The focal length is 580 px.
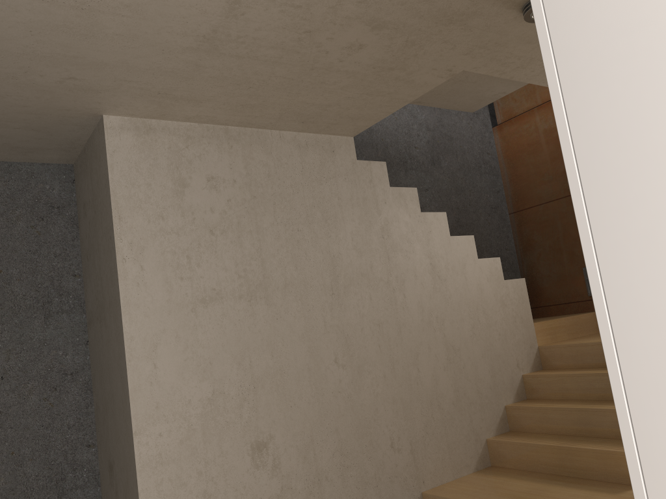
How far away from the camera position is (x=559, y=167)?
212 inches

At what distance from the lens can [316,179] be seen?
3620 millimetres

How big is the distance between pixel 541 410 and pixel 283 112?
2599mm

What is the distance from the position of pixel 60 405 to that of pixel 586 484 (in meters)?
3.04

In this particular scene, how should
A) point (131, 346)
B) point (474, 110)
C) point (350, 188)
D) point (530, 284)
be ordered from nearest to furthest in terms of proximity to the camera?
point (131, 346) → point (350, 188) → point (474, 110) → point (530, 284)

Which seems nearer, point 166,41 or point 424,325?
point 166,41

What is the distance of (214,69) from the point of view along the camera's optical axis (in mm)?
2641

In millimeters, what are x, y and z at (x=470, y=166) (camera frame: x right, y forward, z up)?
(1360, 5701, 820)

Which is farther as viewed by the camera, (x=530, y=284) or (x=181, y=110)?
(x=530, y=284)

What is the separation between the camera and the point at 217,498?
9.48 ft

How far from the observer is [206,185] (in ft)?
10.5

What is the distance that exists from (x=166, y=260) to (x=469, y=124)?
3.84 metres

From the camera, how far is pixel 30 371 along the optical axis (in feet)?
10.7

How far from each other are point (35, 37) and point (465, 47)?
188 cm

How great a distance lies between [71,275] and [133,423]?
3.82 feet

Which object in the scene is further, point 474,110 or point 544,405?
point 474,110

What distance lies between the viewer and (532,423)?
3968 mm

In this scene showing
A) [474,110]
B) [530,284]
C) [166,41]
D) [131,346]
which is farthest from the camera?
[530,284]

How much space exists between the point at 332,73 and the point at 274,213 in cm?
92

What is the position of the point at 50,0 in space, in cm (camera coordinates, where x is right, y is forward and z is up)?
(-97, 198, 86)

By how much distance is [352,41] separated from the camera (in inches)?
101

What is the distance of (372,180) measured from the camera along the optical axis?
12.7ft

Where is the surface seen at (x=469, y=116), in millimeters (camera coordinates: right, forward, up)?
(1389, 5852, 1349)
